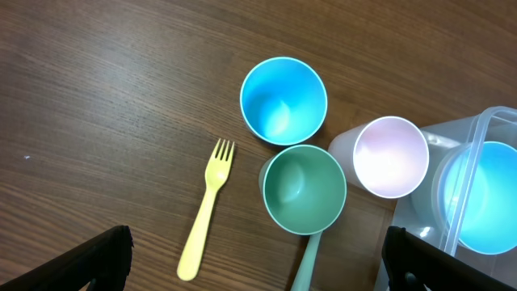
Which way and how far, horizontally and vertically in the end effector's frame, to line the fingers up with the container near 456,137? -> right by 20.2 centimeters, then down by 3.6 centimeters
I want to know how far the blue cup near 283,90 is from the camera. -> 28.7 centimeters
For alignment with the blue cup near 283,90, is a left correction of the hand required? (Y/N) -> N
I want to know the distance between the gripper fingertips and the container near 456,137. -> 26.8 centimeters
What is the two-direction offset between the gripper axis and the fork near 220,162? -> left by 4.3 centimeters, then down by 7.5 centimeters
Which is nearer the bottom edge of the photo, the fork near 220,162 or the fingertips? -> the fingertips
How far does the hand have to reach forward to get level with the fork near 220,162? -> 18.7 centimeters
